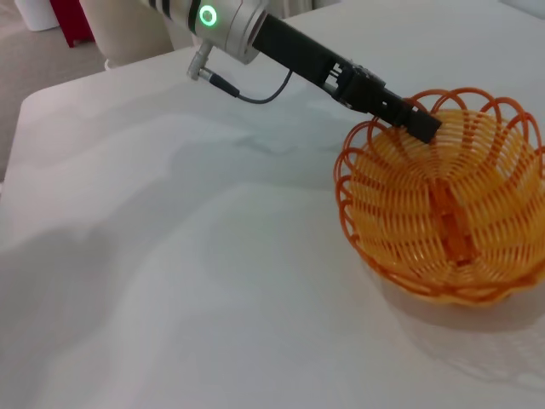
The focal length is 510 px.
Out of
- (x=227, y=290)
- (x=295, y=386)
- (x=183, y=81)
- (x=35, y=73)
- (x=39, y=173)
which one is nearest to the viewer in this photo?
(x=295, y=386)

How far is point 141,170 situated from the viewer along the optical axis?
470 mm

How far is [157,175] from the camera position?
0.46 m

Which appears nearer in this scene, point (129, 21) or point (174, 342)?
point (174, 342)

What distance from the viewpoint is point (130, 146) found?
510 mm

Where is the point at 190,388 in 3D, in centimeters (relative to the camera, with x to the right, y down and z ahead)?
(-4.8, 10.0, 28.5)

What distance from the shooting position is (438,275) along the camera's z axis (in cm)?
29.7

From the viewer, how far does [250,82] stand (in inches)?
22.56

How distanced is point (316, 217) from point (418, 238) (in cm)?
8.3

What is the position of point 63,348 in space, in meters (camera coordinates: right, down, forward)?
(-0.133, 0.089, 0.323)

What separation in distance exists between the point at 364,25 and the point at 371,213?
0.39 m

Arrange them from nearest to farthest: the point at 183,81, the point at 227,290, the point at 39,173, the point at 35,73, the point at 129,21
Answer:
the point at 227,290 → the point at 39,173 → the point at 183,81 → the point at 129,21 → the point at 35,73

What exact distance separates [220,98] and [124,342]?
31.3 cm

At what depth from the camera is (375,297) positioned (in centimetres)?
30.9

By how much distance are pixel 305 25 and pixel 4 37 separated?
2.57m

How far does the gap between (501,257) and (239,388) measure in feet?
0.54

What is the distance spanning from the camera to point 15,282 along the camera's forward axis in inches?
15.01

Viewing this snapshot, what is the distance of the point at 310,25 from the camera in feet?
2.20

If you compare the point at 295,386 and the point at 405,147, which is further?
the point at 405,147

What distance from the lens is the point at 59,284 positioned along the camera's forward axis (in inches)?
14.59

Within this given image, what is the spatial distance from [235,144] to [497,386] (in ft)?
0.99

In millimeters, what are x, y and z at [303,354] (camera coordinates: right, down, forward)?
(14, 83, 287)

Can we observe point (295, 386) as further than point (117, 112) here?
No
